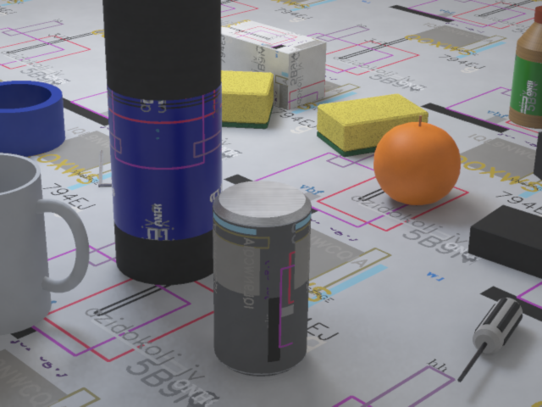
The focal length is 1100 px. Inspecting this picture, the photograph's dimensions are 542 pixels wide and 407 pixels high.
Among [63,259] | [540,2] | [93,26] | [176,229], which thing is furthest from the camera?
[540,2]

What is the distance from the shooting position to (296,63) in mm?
1224

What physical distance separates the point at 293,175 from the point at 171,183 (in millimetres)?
255

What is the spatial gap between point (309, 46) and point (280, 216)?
55.4cm

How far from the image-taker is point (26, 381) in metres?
0.753

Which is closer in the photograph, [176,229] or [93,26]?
[176,229]

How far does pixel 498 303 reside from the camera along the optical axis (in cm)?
81.6

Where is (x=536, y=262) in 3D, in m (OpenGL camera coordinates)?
(0.214, -0.048, -0.891)

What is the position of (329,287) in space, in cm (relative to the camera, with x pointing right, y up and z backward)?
(4.7, -6.6, -87.8)

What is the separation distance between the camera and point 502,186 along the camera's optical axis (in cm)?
105.9

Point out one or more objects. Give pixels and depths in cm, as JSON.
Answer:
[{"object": "mug", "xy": [30, 246], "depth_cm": 79.4}, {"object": "screwdriver", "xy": [494, 330], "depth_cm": 78.3}]

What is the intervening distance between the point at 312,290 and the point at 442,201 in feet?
0.693

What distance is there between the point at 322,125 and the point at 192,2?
384 millimetres

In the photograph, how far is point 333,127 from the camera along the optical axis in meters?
1.127

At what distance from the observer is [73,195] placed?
3.368ft

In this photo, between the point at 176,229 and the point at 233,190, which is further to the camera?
the point at 176,229

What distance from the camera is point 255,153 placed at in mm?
1125

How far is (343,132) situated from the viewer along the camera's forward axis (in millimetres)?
1107
